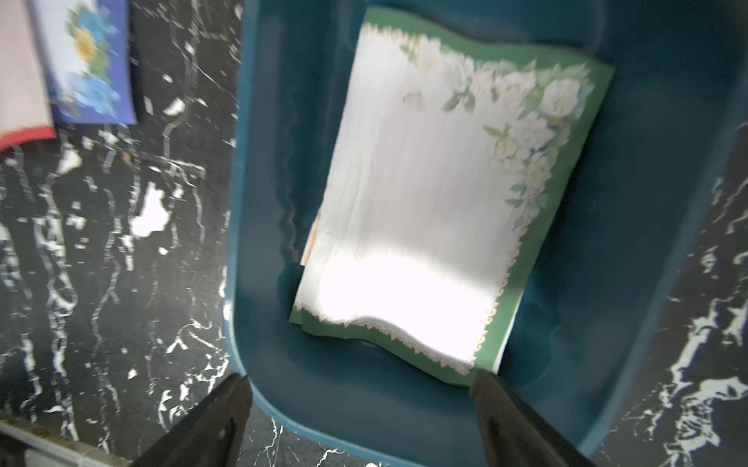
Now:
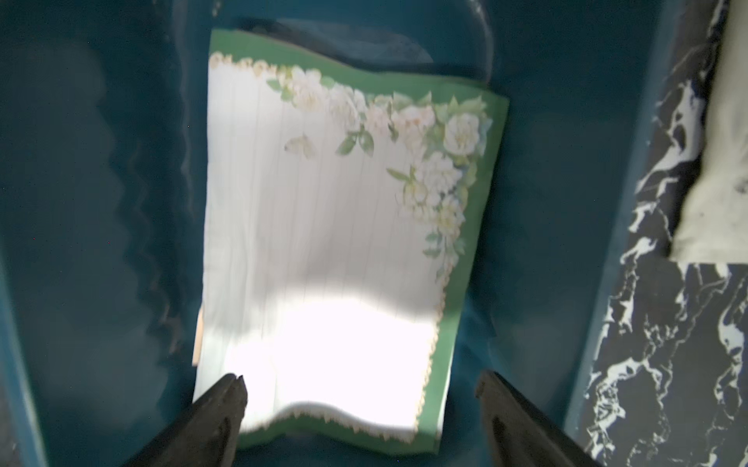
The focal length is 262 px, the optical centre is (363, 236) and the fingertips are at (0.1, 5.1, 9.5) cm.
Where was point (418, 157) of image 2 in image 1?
[514, 116]
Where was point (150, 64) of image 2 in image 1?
[321, 31]
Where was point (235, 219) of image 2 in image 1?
[356, 151]
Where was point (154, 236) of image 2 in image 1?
[295, 155]
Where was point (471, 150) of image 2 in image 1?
[567, 113]
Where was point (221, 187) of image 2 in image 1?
[351, 125]
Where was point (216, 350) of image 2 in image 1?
[322, 253]
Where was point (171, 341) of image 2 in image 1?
[291, 238]
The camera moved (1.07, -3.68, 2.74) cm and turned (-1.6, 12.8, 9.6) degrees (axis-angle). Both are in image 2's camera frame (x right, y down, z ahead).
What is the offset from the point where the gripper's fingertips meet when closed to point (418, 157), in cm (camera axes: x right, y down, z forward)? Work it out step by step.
Same point in image 1: (514, 116)
Lens distortion: small
Without the rotation = (514, 116) rotated by (1.6, -12.8, -9.6) degrees = (425, 101)
Shift in y = 101 − 157 = -56 px
Pixels from centre = 101 − 236 = -135 px
Depth = (focal length × move down − pixels from centre × move ahead) / shift = (262 × (-3.68) − (-135) × 2.74) / (-56) = (-964.16 − (-369.9)) / (-56) = -594.26 / (-56) = 10.6 cm
Right of the camera ≈ 2.2 cm
Down from the camera ≈ -3.0 cm
Offset = (right, down, depth) − fingertips = (2.2, -3.0, 10.6) − (0.1, 5.1, 9.5) = (2.1, -8.1, 1.1) cm
Between the fingers? no
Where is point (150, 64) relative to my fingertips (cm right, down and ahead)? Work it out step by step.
Same point in image 1: (321, 31)
Lens distortion: small
Without the rotation = (321, 31) rotated by (1.6, -12.8, -9.6) degrees = (217, 18)
Shift in x = 217 − 150 = 67 px
Pixels from centre = 217 − 363 = -146 px
Depth = (focal length × move right − pixels from centre × move ahead) / shift = (262 × 1.07 − (-146) × 2.74) / 67 = (280.34 − (-400.04)) / 67 = 680.38 / 67 = 10.2 cm
Right of the camera ≈ -8.3 cm
Down from the camera ≈ -6.3 cm
Offset = (right, down, depth) − fingertips = (-8.3, -6.3, 10.2) − (0.1, 5.1, 9.5) = (-8.4, -11.4, 0.7) cm
Between the fingers? no
